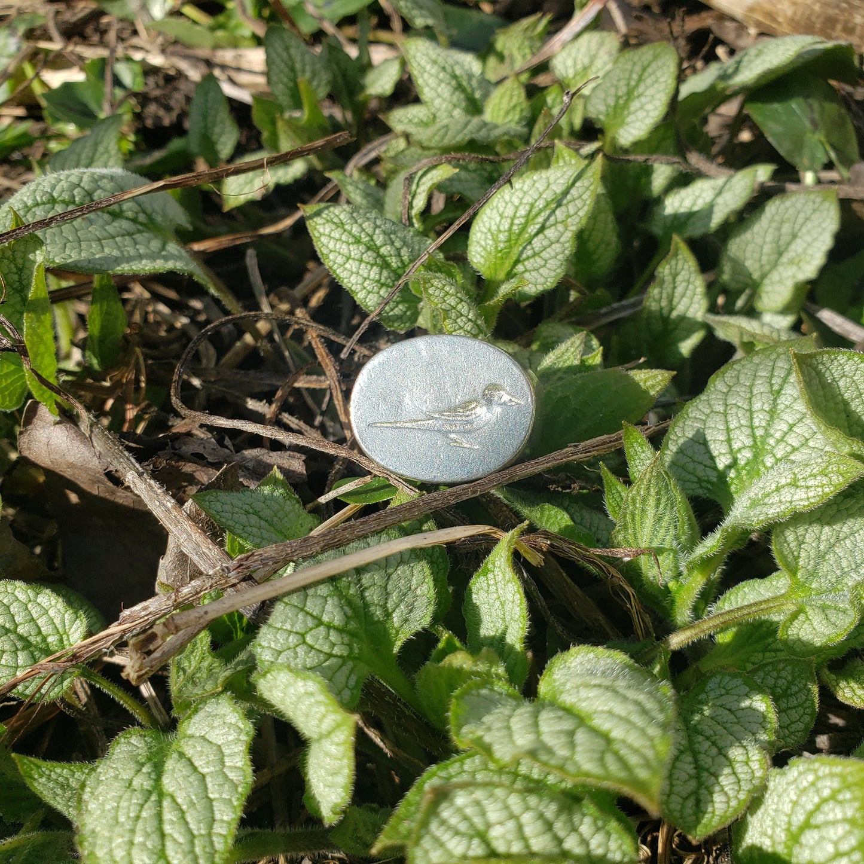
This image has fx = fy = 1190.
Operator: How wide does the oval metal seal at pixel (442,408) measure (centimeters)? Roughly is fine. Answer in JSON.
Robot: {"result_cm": 3}
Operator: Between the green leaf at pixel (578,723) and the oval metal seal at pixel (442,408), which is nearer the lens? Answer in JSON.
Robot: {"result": "green leaf"}
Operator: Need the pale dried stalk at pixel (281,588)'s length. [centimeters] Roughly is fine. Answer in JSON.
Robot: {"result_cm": 5}
